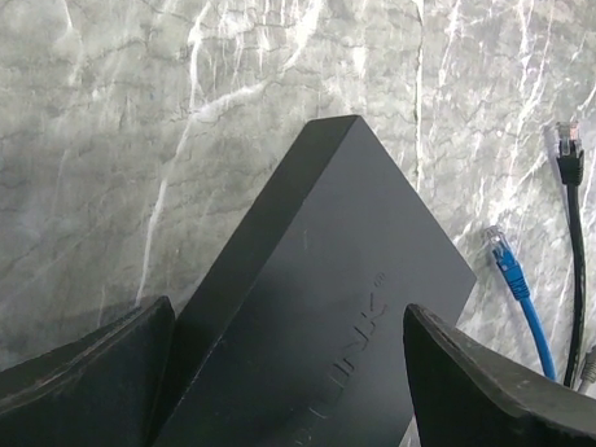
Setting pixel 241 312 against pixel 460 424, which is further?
pixel 241 312

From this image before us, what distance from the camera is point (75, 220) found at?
5.34 inches

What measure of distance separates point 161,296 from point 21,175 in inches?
1.95

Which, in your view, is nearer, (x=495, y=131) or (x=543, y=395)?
(x=543, y=395)

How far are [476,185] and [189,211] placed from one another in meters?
0.160

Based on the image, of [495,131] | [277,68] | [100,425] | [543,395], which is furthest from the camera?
[495,131]

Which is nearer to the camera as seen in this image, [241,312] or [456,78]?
[241,312]

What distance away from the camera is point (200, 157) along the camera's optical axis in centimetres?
15.8

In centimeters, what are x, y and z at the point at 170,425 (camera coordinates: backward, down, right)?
(-12.6, 5.1, -3.2)

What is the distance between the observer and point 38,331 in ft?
0.429

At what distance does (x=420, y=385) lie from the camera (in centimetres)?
12.5

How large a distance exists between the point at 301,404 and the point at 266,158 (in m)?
0.081

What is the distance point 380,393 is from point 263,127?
0.337 ft

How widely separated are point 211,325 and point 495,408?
0.274 feet

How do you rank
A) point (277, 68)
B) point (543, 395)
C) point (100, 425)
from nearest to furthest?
point (543, 395) < point (100, 425) < point (277, 68)

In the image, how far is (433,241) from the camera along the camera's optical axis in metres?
0.194

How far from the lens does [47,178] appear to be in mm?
131

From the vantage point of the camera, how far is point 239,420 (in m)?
0.140

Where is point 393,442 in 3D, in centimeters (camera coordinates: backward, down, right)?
(-18.8, 8.3, 3.6)

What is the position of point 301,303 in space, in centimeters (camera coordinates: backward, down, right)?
(-15.3, 2.4, 0.1)

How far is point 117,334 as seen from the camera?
0.113m

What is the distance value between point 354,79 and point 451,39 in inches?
2.68

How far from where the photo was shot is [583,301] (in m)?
0.344
